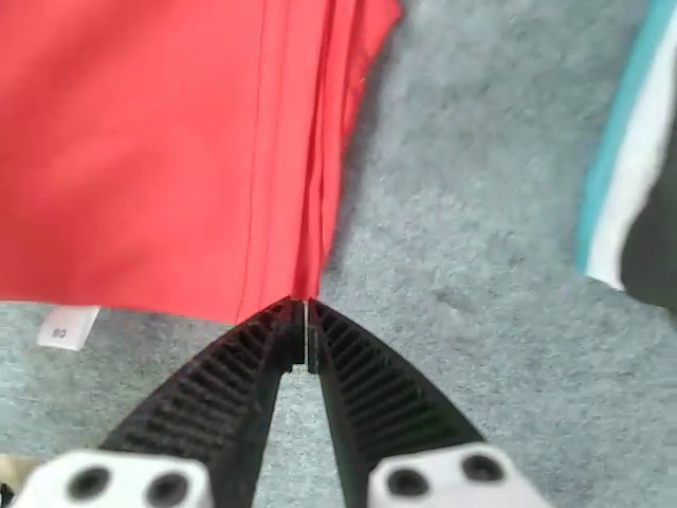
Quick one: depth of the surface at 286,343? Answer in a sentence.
The camera sees the surface at 286,343 at a depth of 12.1 centimetres.
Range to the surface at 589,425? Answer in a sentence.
From where the picture was taken, the surface at 589,425 is about 22.8 centimetres away.
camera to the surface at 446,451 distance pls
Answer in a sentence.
The surface at 446,451 sits 8.0 centimetres from the camera.
